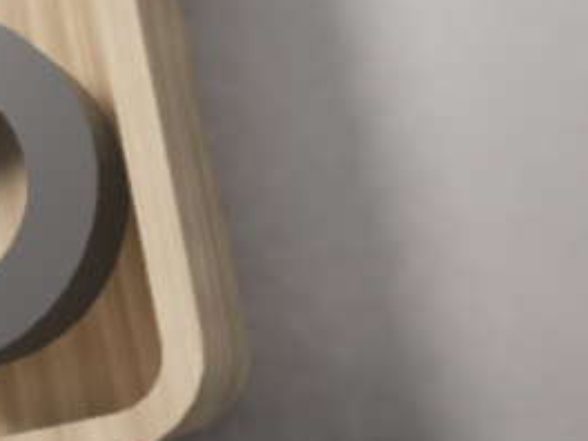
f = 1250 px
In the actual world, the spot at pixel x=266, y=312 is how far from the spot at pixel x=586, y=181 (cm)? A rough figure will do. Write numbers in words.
five centimetres
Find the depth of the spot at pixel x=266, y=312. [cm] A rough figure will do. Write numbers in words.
nineteen centimetres
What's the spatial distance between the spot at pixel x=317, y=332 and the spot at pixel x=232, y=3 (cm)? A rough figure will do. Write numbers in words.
five centimetres
